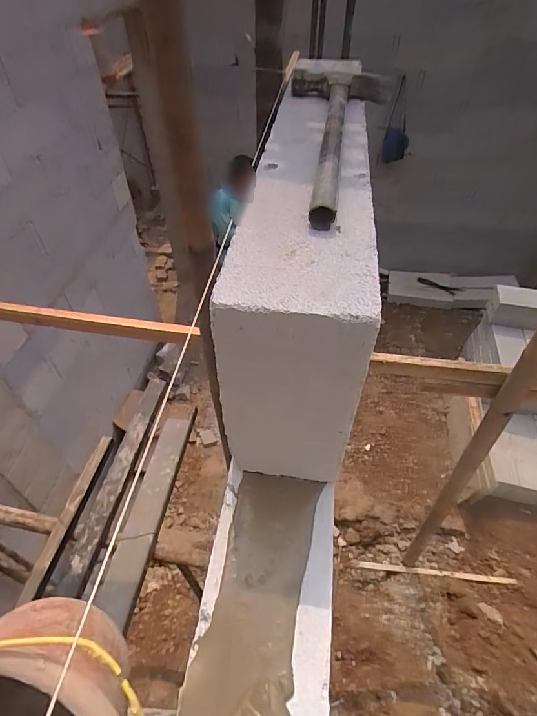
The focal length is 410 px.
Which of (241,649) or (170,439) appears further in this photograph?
(170,439)

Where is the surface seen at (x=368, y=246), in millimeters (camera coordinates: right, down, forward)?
(68, -76, 278)

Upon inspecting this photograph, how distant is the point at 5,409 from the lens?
215.4 cm

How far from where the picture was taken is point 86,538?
3.785 ft

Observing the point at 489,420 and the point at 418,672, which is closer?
the point at 489,420

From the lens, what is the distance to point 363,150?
0.399 meters

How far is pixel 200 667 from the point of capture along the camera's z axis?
0.286 metres

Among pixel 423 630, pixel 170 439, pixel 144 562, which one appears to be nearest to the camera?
pixel 144 562

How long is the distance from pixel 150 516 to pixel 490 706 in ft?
6.821

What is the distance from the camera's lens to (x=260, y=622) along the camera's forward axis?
30.1 cm

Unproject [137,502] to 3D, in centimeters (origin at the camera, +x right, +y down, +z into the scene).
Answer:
(-38.7, 42.9, 121.2)

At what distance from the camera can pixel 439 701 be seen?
2.062m

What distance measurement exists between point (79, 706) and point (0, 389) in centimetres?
216.4

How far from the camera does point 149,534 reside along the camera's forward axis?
1160 millimetres

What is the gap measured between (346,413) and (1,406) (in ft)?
7.653

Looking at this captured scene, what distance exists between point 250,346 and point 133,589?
1056 millimetres

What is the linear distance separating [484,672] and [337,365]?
2.709 metres

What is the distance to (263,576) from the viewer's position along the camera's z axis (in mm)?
319

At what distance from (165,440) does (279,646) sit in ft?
3.769

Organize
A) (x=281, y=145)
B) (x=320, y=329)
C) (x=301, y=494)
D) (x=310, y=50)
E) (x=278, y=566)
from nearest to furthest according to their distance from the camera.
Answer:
(x=320, y=329) < (x=278, y=566) < (x=301, y=494) < (x=281, y=145) < (x=310, y=50)

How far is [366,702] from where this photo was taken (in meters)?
2.147

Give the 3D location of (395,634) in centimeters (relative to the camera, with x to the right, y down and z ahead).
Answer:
(73.2, 159.5, 236.3)

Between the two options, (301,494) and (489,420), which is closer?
(301,494)
